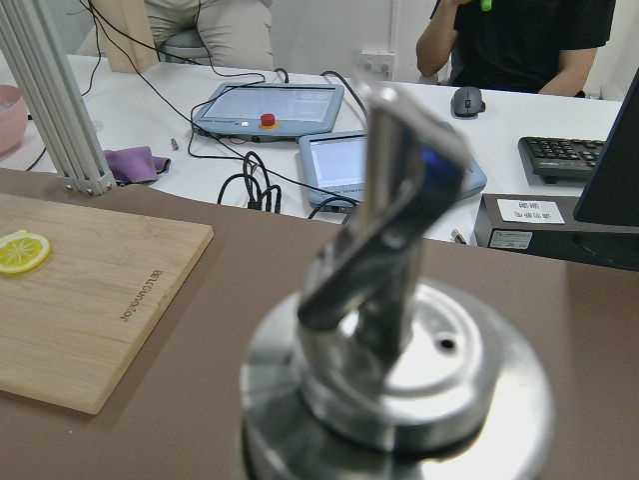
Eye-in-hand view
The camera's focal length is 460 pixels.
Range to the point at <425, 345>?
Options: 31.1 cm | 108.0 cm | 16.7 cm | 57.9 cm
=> 16.7 cm
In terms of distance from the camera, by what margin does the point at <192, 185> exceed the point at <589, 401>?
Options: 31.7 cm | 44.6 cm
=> 44.6 cm
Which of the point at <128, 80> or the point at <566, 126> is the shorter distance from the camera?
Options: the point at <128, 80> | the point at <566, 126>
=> the point at <566, 126>
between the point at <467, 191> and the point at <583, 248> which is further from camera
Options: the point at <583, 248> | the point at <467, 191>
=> the point at <467, 191>
